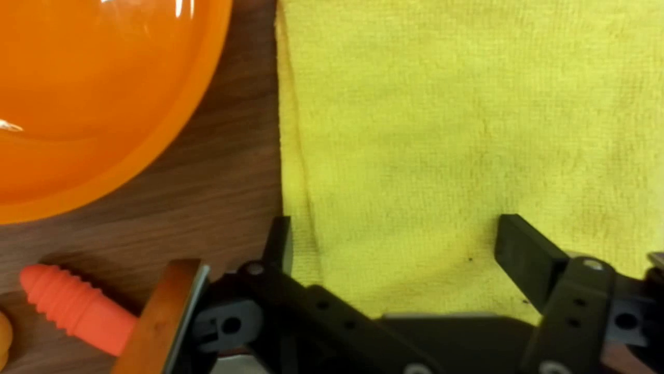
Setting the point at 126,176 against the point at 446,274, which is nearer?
the point at 126,176

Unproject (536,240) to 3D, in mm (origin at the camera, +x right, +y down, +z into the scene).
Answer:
(71, 18, 134)

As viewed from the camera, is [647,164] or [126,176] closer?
[126,176]

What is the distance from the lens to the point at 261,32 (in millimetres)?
147

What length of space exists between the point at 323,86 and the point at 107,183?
0.083 metres

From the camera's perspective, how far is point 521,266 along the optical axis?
142 mm

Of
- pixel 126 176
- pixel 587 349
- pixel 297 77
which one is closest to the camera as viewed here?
pixel 587 349

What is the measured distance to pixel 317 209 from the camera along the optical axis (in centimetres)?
15.9

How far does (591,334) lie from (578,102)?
0.109m

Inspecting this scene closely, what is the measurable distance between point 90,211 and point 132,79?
0.058 metres

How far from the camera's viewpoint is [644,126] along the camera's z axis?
0.156 meters

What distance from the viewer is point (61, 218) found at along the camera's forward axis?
0.160 metres

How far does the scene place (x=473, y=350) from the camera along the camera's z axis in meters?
0.085

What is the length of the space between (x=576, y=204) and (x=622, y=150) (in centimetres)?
2.8

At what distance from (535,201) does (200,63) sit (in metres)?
0.143

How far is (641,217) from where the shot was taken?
161 millimetres

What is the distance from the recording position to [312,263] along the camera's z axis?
0.165m

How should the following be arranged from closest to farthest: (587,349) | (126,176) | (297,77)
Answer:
1. (587,349)
2. (126,176)
3. (297,77)

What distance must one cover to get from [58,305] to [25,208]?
0.209 feet

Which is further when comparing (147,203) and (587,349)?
(147,203)

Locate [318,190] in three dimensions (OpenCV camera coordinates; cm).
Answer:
(-0.6, 0.1, 15.8)

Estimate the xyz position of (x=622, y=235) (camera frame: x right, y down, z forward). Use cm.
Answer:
(12.3, 2.0, 16.2)

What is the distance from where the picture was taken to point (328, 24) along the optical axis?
0.479 ft
